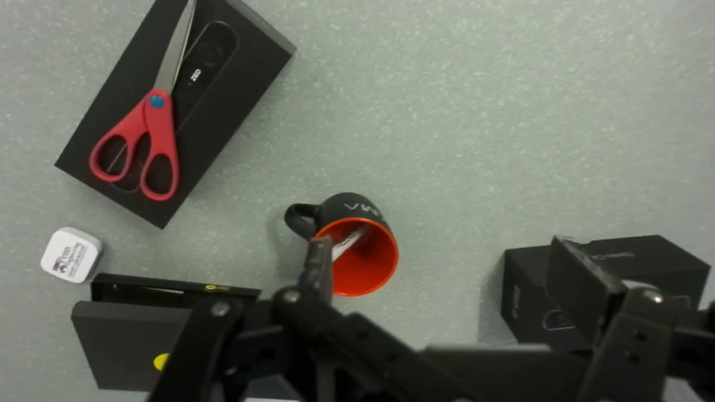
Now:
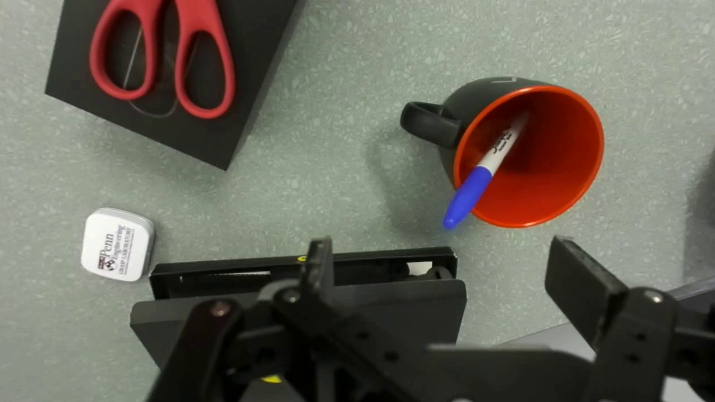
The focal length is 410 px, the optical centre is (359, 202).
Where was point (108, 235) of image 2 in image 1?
[67, 247]
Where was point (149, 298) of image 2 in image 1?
[87, 298]
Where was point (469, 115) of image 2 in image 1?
[322, 224]
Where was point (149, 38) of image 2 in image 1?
[130, 152]
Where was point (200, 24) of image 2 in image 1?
[163, 151]
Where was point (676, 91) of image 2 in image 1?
[473, 222]
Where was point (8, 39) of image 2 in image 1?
[28, 108]
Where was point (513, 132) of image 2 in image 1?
[357, 233]
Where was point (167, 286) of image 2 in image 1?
[103, 291]
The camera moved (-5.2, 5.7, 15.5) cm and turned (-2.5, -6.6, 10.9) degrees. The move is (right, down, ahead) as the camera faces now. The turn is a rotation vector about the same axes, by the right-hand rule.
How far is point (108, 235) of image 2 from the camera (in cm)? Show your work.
In image 1: (67, 247)
Lens distortion: small
Without the rotation = (67, 247) rotated by (2.5, 6.6, -10.9) degrees = (145, 273)
Parallax in y = 273 - 235 = 38 px
Pixels from centre = 273 - 202 = 71 px
Depth = (focal length * move down - pixels from centre * move ahead) / parallax = (410 * 5.7 - 71 * 15.5) / 38 = (2337 - 1100.5) / 38 = 1236.5 / 38 = 32.5 cm
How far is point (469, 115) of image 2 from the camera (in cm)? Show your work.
In image 1: (322, 224)
Lens distortion: small
Without the rotation = (322, 224) rotated by (2.5, 6.6, -10.9) degrees = (372, 208)
Parallax in x = 372 - 469 = -97 px
Pixels from centre = 372 - 359 = 13 px
Depth = (focal length * move right - pixels from centre * move ahead) / parallax = (410 * (-5.2) - 13 * 15.5) / (-97) = (-2132 - 201.5) / (-97) = -2333.5 / (-97) = 24.1 cm
